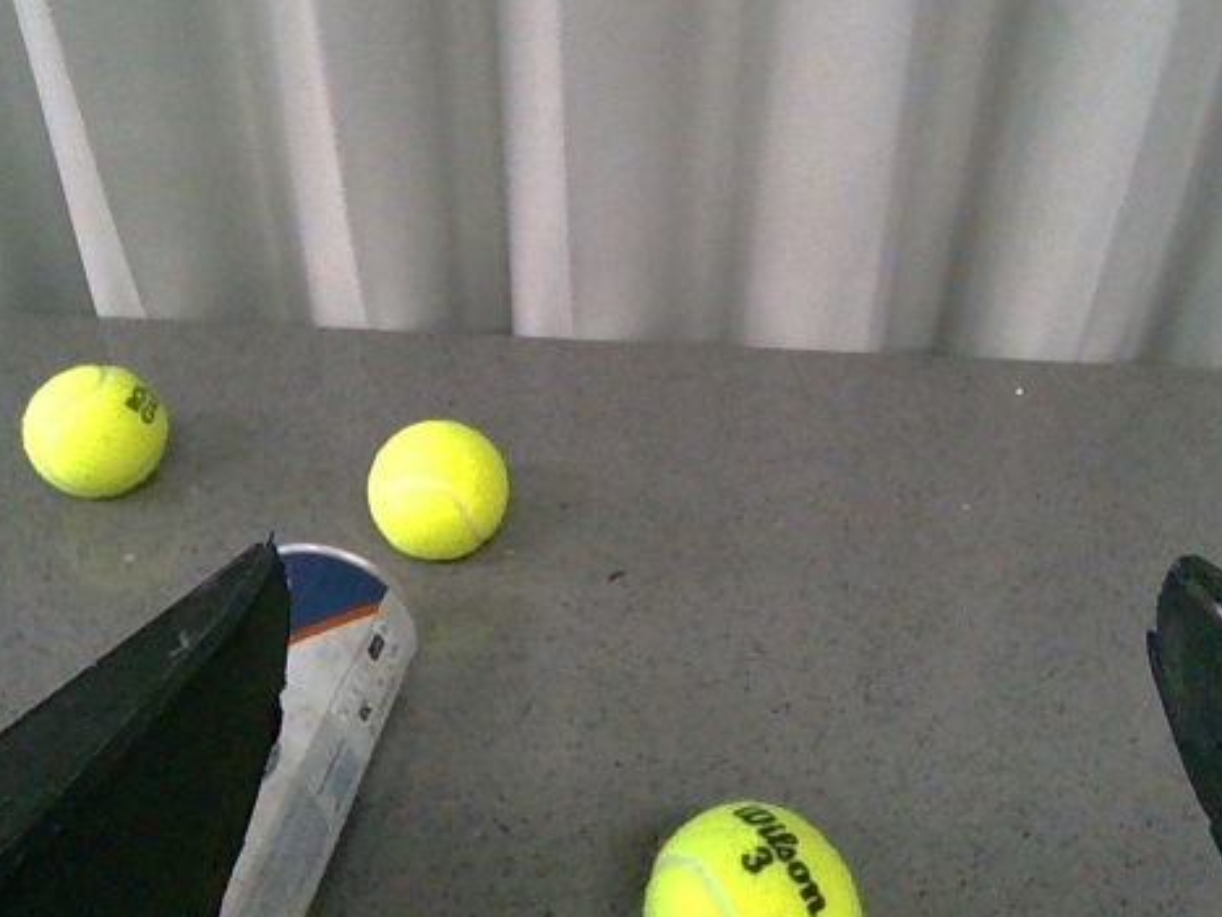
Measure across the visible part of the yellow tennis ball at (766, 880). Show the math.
Actual size ≈ 6.3 cm
Edge pixels: (648, 880), (852, 880)
Size in the image = 852 − 648 = 204 px
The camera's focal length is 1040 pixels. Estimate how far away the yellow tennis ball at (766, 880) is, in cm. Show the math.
Distance = focal length × actual size ÷ size in the image = 1040 × 6.3 ÷ 204 = 32.1 cm
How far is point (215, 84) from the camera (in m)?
0.66
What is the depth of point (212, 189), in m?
0.70
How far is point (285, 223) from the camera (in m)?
0.70
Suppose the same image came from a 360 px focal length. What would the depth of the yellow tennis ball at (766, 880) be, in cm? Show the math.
Distance = focal length × actual size ÷ size in the image = 360 × 6.3 ÷ 204 = 11.1 cm
